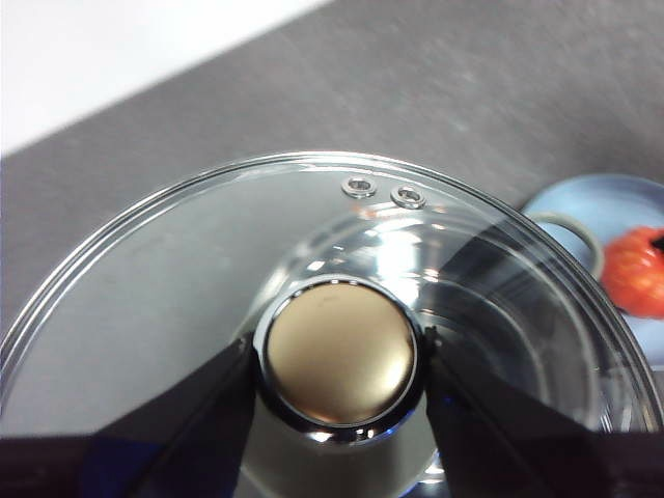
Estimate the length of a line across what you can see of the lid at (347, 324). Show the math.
Physical size ≈ 20.5 cm
Edges: (15, 322), (624, 326)
Size in pixels = √((624 - 15)² + (326 - 322)²) = 609 px
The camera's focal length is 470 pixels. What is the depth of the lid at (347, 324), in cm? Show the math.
Depth = focal length × physical size / size in pixels = 470 × 20.5 / 609 = 15.8 cm
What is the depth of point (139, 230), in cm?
17.0
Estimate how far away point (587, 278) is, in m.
0.172
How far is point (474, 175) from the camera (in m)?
0.538
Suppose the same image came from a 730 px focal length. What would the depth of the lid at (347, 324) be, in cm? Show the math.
Depth = focal length × physical size / size in pixels = 730 × 20.5 / 609 = 24.6 cm
